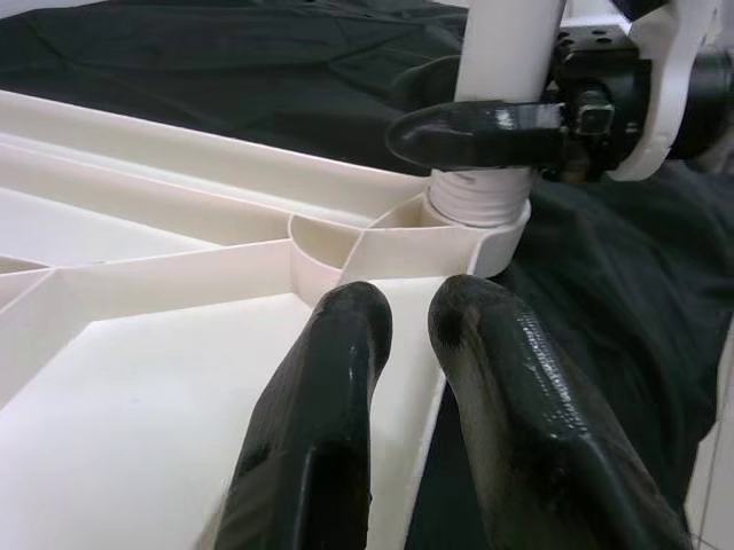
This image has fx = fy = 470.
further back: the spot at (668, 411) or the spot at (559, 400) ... the spot at (668, 411)
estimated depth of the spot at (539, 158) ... 190 mm
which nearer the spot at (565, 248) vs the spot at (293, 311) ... the spot at (293, 311)
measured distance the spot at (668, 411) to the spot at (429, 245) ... 135 mm
